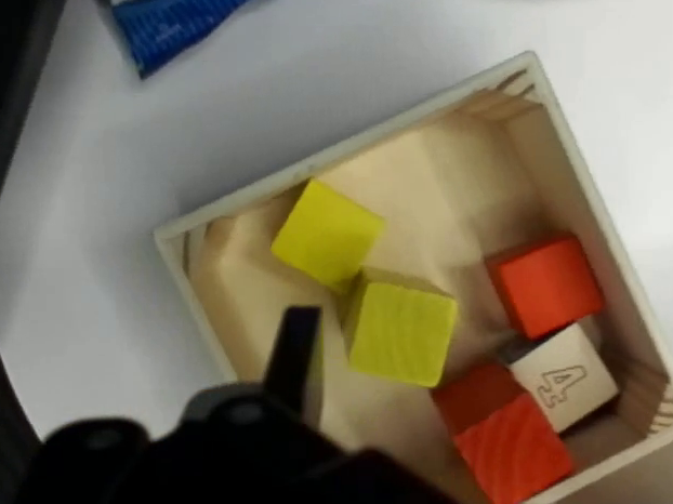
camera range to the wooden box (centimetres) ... 24.7
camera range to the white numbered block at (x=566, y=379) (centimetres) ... 27.8
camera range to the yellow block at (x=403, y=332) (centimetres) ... 24.5
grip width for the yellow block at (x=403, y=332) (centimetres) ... 3.2
